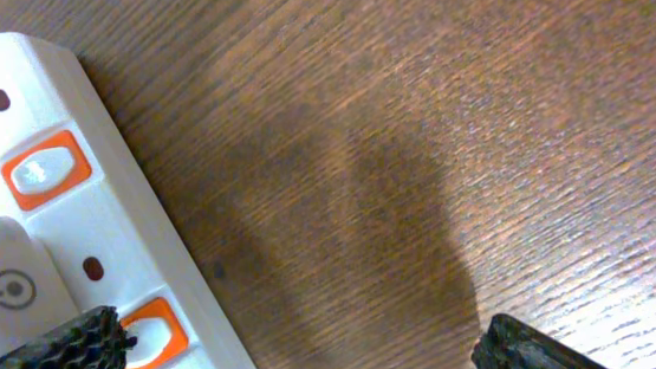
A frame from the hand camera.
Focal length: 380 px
Is the gap between the camera and the orange-red switch at pixel (153, 331) smaller than 7 inches? Answer: yes
Say the depth of the point at (207, 221). Give it in inches. Answer: around 5 inches
If I'm looking through this camera, how far away is the socket strip at pixel (106, 226)? Give it in inches. Answer: around 4 inches
How far is the point at (255, 41) from me, looking through this camera? Give it in inches. Answer: around 5 inches
Range to the point at (466, 181)? Give it in inches. Answer: around 4 inches
